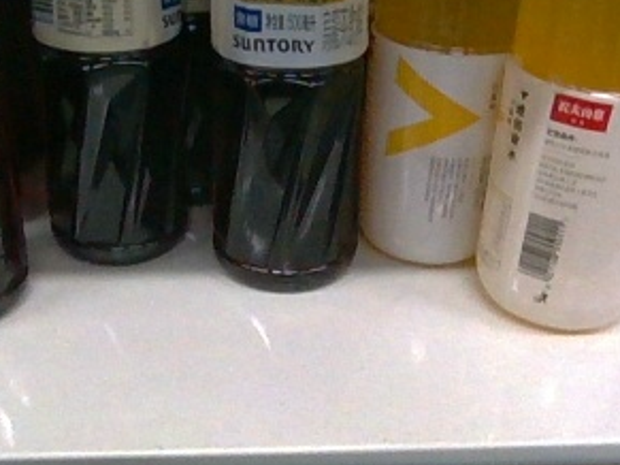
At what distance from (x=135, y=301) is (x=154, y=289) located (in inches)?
0.47

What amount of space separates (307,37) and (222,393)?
0.442ft

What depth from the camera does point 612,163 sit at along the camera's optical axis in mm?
308

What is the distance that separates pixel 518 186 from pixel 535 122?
27mm

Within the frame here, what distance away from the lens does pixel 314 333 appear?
1.129 ft

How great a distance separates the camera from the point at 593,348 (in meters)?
0.344

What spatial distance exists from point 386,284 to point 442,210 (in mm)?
40

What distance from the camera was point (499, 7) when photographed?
33.2cm

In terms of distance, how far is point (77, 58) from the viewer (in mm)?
330

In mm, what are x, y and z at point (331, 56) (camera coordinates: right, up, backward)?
(8, 66, -321)

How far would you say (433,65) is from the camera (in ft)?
1.119

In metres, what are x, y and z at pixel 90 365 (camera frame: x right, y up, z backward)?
(-0.084, -0.051, -0.322)

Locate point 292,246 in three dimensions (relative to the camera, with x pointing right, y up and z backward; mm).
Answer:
(-8, -6, -359)

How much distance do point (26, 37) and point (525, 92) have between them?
0.206 meters

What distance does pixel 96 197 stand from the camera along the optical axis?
0.363 metres

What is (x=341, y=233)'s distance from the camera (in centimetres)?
36.7

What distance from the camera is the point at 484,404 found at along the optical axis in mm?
314

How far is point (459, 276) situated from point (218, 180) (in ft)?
0.376
